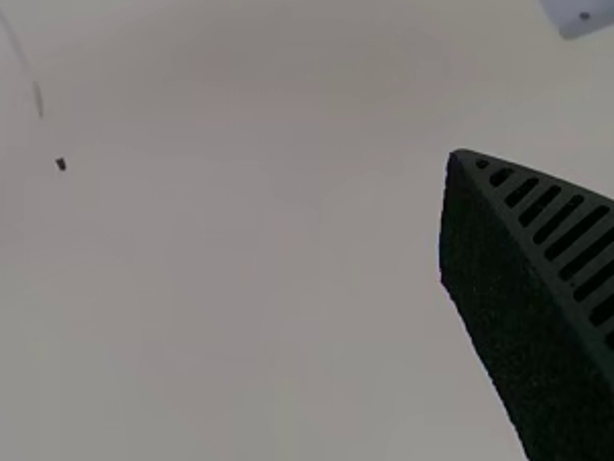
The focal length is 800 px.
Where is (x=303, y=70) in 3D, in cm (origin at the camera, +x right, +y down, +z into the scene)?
(-0.2, -7.3, 35.6)

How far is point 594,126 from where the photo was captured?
34.5cm

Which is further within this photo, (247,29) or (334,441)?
(247,29)

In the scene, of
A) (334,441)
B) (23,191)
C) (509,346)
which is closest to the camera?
(509,346)

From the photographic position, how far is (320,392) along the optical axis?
0.315 m

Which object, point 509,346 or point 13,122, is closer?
point 509,346

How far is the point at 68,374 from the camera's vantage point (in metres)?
0.318

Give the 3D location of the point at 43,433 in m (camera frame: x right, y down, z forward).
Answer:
(-0.104, 0.080, 0.312)

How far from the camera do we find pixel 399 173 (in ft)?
1.117

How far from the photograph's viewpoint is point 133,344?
1.055 ft

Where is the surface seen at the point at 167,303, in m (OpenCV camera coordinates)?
(-0.058, 0.030, 0.326)

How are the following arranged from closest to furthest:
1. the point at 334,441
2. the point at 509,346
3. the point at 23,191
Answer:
the point at 509,346 → the point at 334,441 → the point at 23,191

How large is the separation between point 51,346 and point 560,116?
0.235 meters

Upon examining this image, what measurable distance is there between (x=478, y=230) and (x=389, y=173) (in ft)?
0.742

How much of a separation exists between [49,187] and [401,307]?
0.159m

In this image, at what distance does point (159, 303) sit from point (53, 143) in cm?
9.0

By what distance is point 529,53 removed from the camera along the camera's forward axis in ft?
1.168

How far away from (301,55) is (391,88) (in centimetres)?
4.3

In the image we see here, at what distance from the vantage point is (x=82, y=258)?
33.2 cm

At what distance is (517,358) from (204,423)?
225mm

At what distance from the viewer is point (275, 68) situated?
0.356 metres

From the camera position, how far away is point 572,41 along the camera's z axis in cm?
35.8
